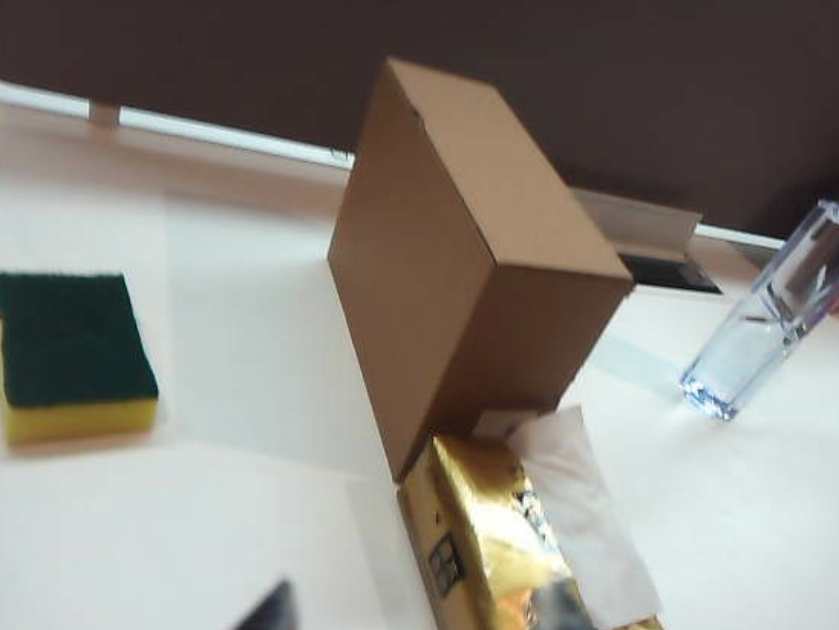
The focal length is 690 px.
If the arm carries something sideways from the tissue pack at pixel (521, 564) to the sponge at pixel (72, 357), which direction does it move across the picture, right or left?
Answer: left
If the image were wrongly displayed as its mirror image, which way would one look from the sponge at pixel (72, 357) to find the tissue pack at pixel (521, 564), left or right?
Answer: left
